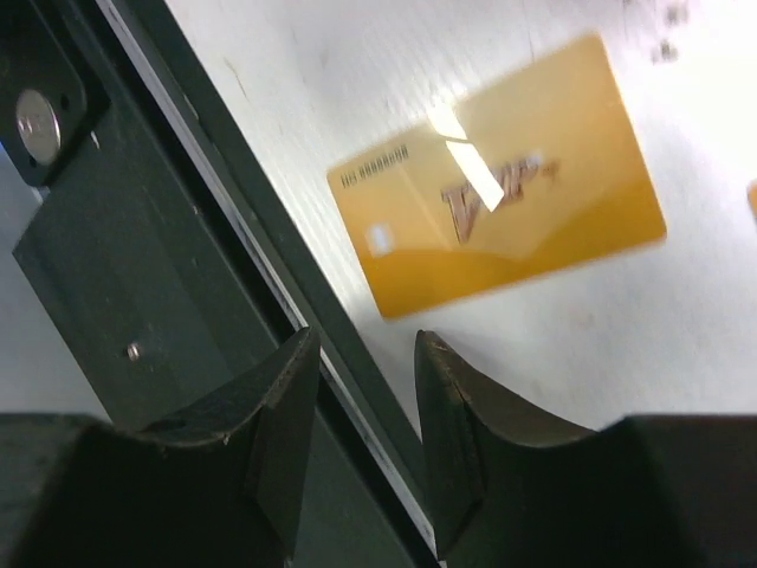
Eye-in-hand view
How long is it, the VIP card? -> approx. 8.5 cm
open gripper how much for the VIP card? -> approx. 5.3 cm
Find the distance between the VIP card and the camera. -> approx. 13.1 cm
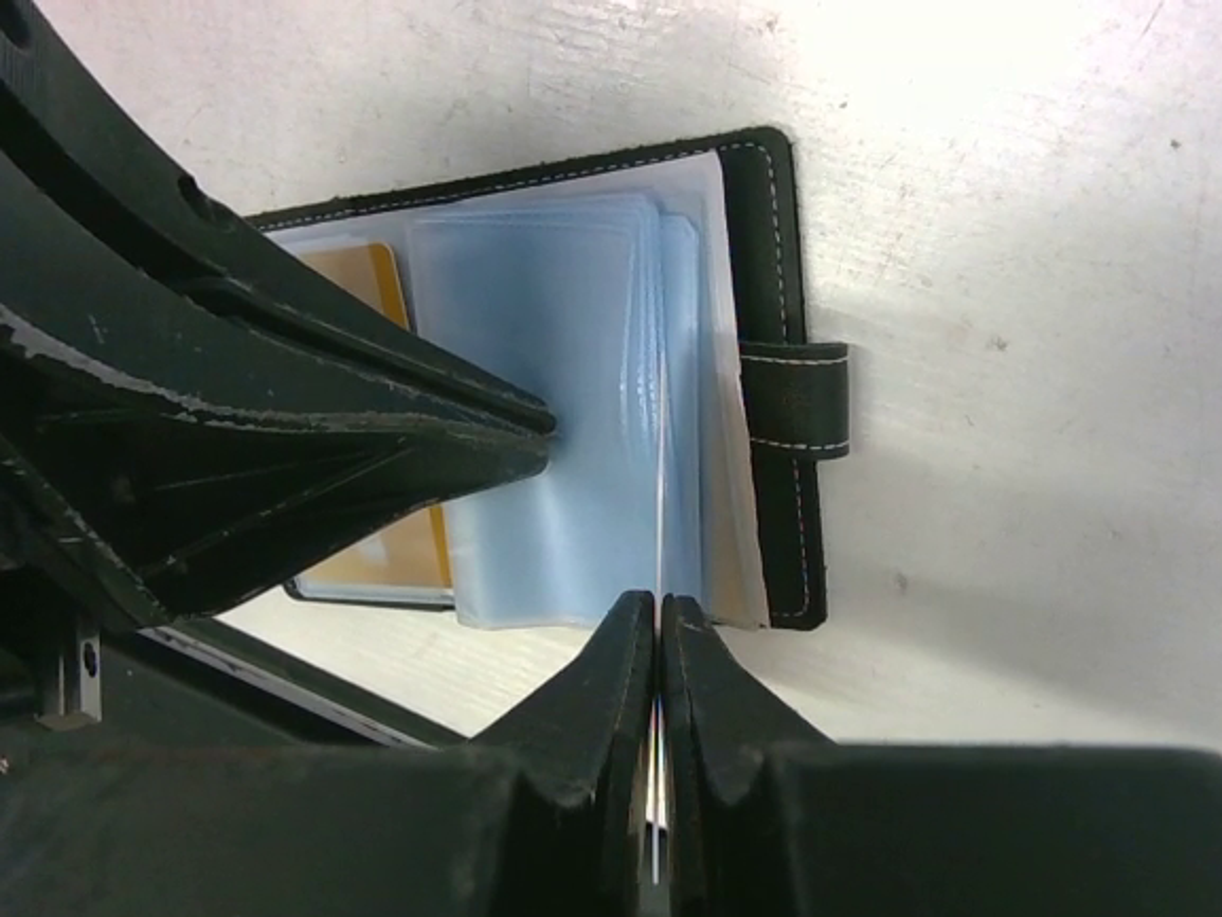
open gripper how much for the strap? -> approx. 1.9 cm
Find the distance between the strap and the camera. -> approx. 15.6 cm
